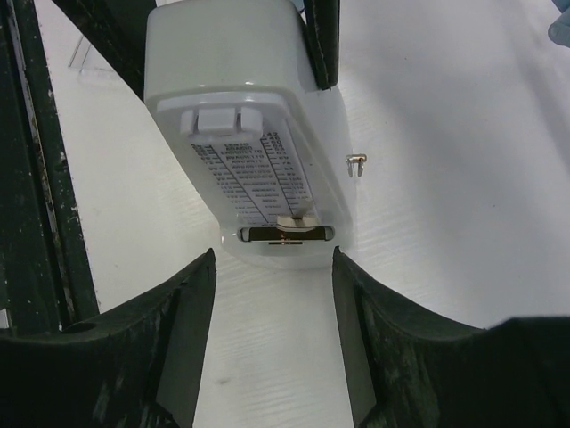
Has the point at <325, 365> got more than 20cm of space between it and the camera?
Yes
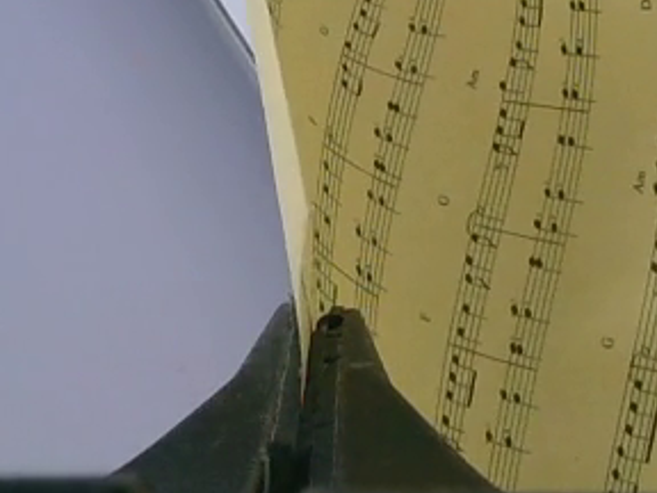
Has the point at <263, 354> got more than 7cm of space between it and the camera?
Yes
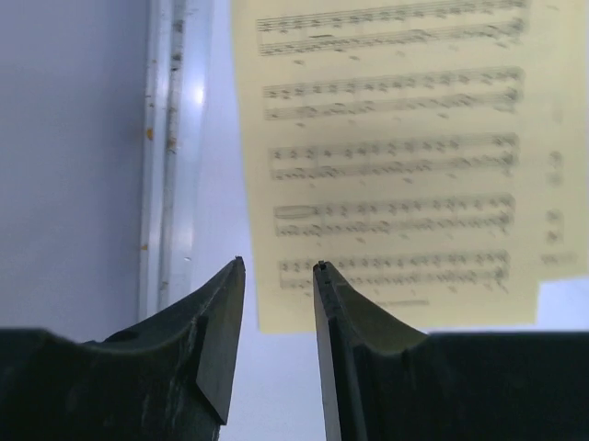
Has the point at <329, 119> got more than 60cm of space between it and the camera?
No
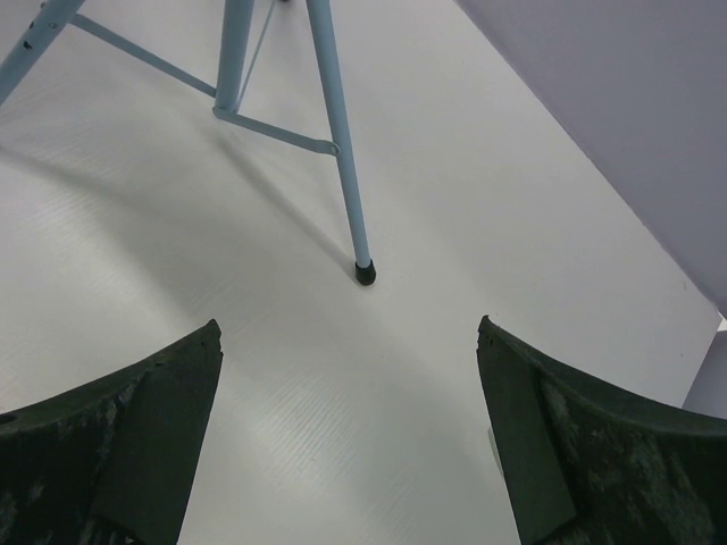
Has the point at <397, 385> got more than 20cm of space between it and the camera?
Yes
